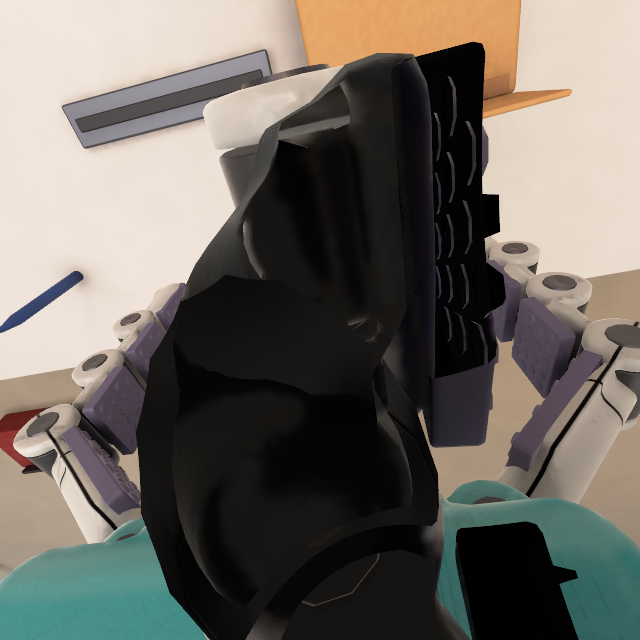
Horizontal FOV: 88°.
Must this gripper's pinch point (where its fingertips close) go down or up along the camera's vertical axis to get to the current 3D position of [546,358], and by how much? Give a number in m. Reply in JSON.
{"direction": "down", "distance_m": 0.028}

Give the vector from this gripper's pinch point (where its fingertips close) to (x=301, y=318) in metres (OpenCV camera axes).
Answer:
(0.000, 0.018, -0.128)

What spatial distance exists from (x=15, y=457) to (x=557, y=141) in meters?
2.476

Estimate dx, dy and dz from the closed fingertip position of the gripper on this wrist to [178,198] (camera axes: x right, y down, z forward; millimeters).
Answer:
(-182, -139, 279)

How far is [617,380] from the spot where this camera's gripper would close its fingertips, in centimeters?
10.6

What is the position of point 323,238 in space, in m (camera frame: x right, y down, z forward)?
(0.000, -0.007, 0.027)

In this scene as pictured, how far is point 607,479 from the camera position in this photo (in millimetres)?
2065

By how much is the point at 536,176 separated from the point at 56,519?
3.307 m

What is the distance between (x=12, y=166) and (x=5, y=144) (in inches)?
0.96

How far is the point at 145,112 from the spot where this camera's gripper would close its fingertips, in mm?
361

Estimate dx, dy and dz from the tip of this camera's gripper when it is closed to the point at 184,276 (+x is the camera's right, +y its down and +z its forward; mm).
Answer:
(-199, -46, 340)

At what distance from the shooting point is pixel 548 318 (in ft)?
0.271

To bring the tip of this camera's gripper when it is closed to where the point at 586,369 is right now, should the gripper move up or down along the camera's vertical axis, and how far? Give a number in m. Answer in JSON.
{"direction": "down", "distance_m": 0.029}

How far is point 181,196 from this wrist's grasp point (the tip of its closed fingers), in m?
0.358

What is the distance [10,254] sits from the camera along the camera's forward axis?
18.53 inches

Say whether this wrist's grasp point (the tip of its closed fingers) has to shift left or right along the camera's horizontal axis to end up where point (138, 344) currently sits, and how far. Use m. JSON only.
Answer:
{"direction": "left", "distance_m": 0.061}

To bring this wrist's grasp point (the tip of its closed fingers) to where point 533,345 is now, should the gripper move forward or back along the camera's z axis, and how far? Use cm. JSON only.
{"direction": "back", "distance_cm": 6.1}

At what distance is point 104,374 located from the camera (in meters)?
0.102

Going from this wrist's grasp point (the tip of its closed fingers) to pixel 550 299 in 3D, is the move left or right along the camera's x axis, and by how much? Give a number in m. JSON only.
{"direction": "right", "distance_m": 0.062}

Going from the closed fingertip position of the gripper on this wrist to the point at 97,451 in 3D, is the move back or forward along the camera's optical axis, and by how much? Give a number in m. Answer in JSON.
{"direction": "back", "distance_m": 0.068}
